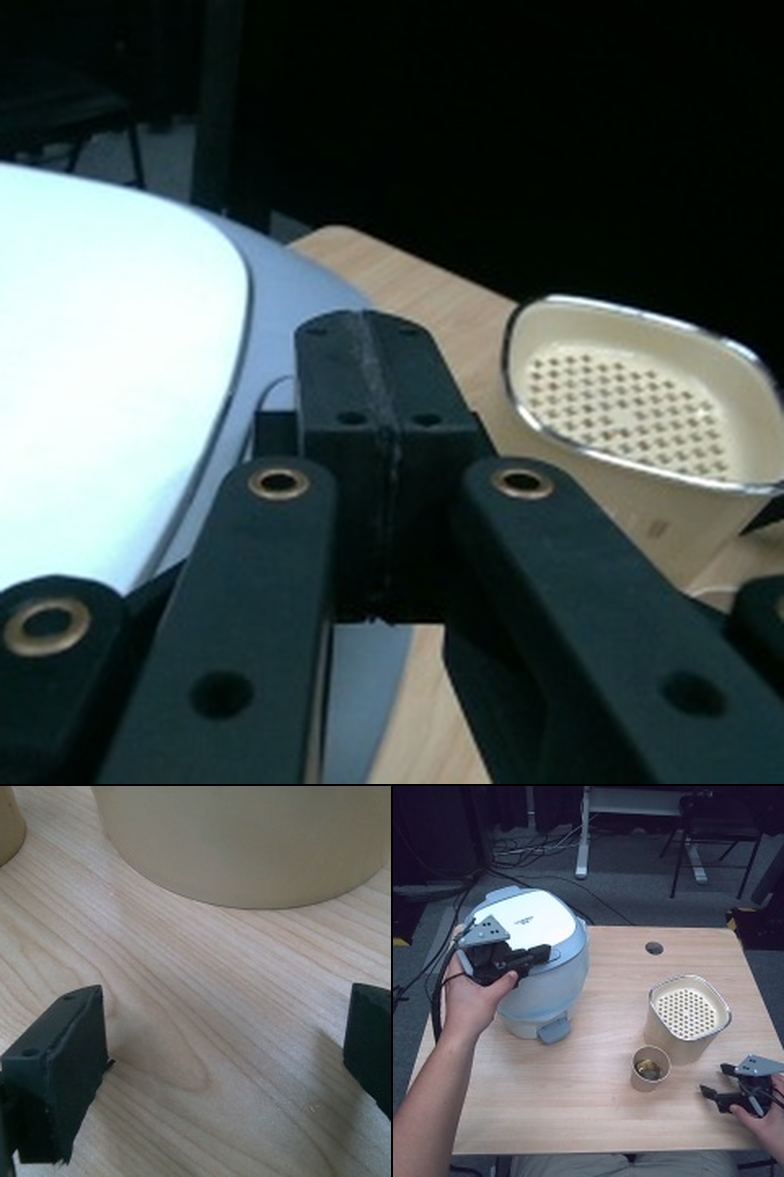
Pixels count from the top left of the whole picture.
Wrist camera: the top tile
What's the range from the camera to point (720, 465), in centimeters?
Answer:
37.4cm.
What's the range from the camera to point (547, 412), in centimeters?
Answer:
38.1cm.
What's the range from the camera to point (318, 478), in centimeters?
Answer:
7.6cm.
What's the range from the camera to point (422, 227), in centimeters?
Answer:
130.2cm.
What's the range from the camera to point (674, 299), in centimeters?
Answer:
106.2cm.
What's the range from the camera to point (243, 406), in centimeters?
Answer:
11.0cm.
